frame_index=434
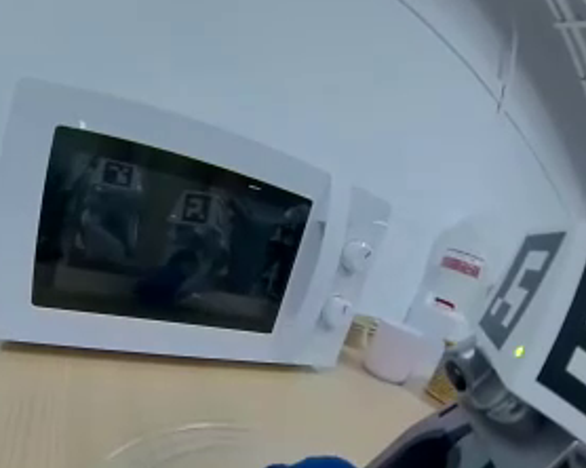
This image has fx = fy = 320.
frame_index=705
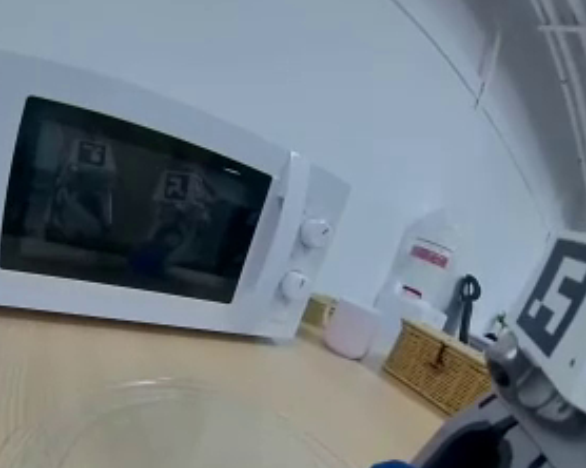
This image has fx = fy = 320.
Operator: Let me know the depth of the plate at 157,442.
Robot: approximately 17.0 cm
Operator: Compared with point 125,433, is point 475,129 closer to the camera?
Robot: no
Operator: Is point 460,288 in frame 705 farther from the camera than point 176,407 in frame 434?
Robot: yes
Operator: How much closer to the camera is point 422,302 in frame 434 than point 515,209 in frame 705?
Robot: 96.9 cm
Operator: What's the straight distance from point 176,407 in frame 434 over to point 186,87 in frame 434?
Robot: approximately 101.1 cm
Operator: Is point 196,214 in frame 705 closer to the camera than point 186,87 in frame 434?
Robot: yes
